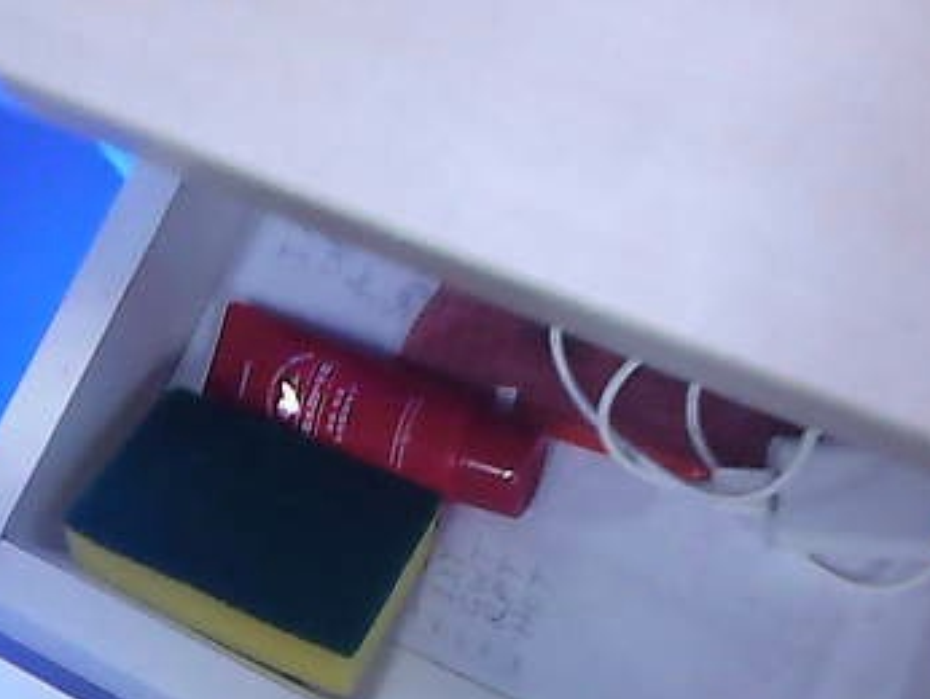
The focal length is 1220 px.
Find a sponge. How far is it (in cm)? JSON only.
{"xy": [243, 528], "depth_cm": 38.4}
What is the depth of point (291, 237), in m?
0.45
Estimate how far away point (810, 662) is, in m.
0.38
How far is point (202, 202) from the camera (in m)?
0.42
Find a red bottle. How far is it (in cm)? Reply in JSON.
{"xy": [393, 415], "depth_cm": 40.1}
